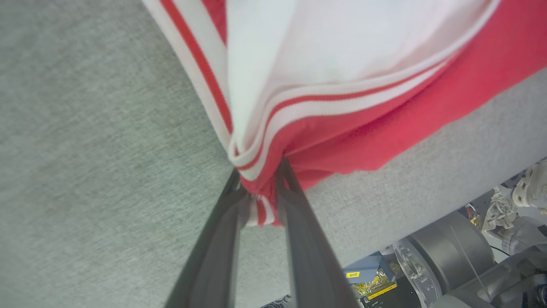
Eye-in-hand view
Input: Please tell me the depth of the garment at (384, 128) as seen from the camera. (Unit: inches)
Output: About 3.8 inches.
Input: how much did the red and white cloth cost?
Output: Can't tell from the photo.
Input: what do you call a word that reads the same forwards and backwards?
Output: It's called a palindrome.
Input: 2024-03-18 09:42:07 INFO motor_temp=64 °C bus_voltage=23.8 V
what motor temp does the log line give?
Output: The log gives a motor temp of 64 °C.
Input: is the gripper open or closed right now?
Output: It's closed, with the fabric pinched between its fingers.
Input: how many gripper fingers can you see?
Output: Two.
